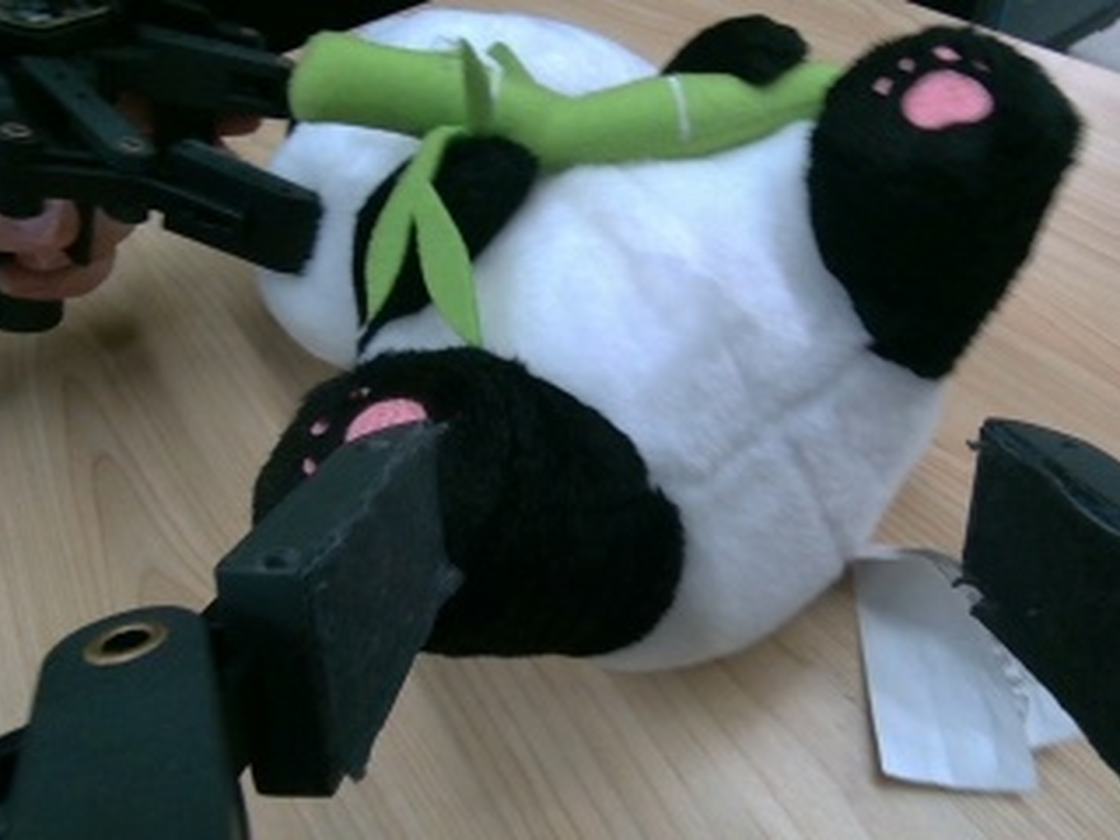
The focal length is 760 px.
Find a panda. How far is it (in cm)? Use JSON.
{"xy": [740, 295], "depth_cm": 14.6}
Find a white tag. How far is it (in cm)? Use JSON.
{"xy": [967, 712], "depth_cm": 18.5}
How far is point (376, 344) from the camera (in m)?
0.159
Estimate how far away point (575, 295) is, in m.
0.145
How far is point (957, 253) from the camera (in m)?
0.140
